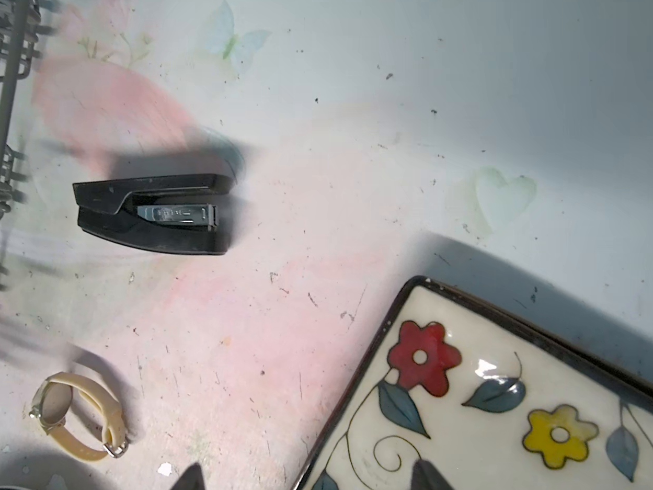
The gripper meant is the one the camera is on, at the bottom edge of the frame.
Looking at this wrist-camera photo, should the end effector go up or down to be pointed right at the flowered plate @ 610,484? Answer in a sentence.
In the camera picture, the vertical way to aim at the flowered plate @ 610,484 is down.
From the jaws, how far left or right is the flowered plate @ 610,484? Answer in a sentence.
The left/right displacement of the flowered plate @ 610,484 relative to the tool tip is 16.1 cm to the right.
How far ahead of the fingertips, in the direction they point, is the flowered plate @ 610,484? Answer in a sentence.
Projected onto the approach axis, the distance from the fingertips to the flowered plate @ 610,484 comes to 5.8 cm.
